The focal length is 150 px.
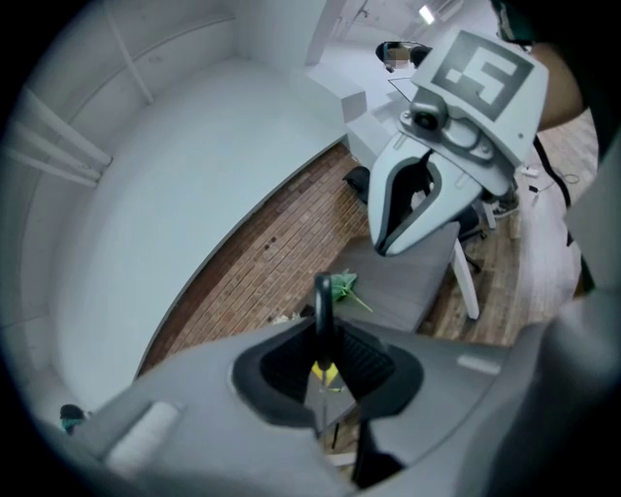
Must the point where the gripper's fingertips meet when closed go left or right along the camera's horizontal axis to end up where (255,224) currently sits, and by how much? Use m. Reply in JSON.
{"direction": "left", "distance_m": 0.432}

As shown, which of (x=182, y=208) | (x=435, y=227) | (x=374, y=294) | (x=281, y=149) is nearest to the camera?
(x=435, y=227)

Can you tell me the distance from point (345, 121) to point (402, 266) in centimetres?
121.6

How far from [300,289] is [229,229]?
637 millimetres

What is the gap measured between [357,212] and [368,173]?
33.3cm

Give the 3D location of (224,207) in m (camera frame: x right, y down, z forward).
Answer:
(-0.557, -0.238, 0.790)

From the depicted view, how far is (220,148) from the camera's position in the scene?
0.77 meters

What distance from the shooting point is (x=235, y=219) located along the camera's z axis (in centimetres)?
81.1

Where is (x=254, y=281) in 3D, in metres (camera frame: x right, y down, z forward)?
(-0.431, 0.250, 0.966)

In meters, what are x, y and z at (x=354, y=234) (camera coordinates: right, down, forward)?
(0.320, -0.100, 1.197)

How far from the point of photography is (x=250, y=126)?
82.9cm

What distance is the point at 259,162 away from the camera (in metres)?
0.85

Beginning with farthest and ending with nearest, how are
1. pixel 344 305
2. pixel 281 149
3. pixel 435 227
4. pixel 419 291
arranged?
pixel 281 149 > pixel 344 305 > pixel 419 291 > pixel 435 227

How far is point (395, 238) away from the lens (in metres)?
0.12

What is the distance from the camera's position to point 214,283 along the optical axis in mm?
881

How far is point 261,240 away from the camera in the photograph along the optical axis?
38.84 inches

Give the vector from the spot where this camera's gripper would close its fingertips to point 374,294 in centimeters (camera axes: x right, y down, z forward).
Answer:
(22.3, 14.0, 43.9)

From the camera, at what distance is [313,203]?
1.11m

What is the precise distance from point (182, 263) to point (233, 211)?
456mm

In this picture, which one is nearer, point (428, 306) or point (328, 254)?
point (428, 306)

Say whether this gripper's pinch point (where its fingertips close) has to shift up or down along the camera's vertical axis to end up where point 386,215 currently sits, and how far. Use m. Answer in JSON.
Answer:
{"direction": "up", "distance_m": 0.082}

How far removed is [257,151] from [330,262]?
95.7 cm

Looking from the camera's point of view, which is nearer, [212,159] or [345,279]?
[345,279]

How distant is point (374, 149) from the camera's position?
41.60 inches

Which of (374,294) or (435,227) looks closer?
(435,227)

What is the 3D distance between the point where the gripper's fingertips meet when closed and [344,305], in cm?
58.3

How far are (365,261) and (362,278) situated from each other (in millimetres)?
115
